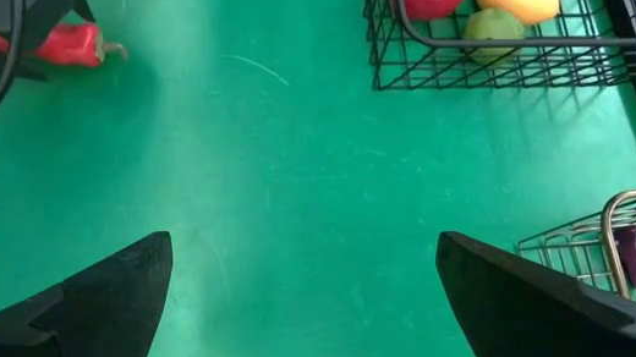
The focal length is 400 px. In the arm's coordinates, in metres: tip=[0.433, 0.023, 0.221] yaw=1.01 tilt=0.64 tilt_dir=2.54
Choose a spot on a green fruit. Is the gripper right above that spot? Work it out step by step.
Green fruit: pixel (492, 25)
Going straight down, the gripper lands at: (283, 285)
Gap right in the image: about 0.179 m
Gap up in the image: about 0.217 m
Image right, in the arm's axes = (cos(yaw), sin(yaw)) = (cos(1.01), sin(1.01)) = (0.532, 0.847)
Image up, in the arm's axes = (-sin(yaw), cos(yaw)) = (-0.847, 0.532)
Move = gap right * image right + gap up * image up = 0.179 * (0.532, 0.847) + 0.217 * (-0.847, 0.532) = (-0.089, 0.267) m
New position = tip + move = (0.433, 0.023) + (-0.089, 0.267) = (0.344, 0.290) m
Distance to move = sqrt((-0.089)^2 + 0.267^2) = 0.281 m
Lined up (within 0.02 m)? 0.281 >= 0.02, so no
